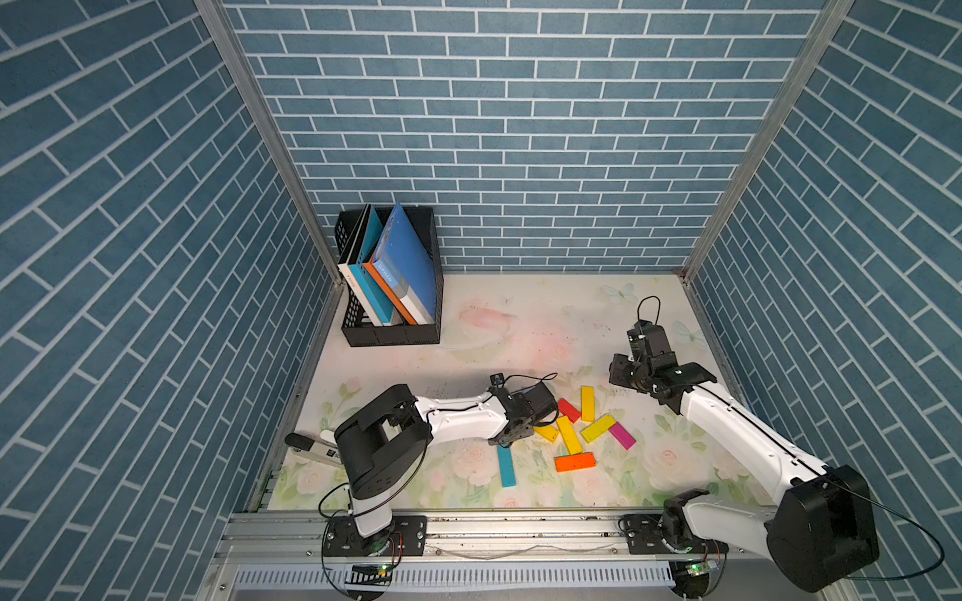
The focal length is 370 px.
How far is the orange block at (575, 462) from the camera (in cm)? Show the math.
Opposite edges: (555, 465), (595, 459)
Physical size ≈ 9.5 cm
Size in pixels = √((595 − 555)² + (465 − 459)²) = 40 px
Depth = focal length × physical size ÷ size in pixels = 370 × 9.5 ÷ 40 = 87.9 cm
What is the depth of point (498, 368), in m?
1.011
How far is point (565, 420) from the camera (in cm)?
90.8
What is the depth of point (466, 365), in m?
1.012
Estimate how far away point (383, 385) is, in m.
0.974
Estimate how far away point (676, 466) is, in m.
0.851
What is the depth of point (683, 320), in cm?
112.4
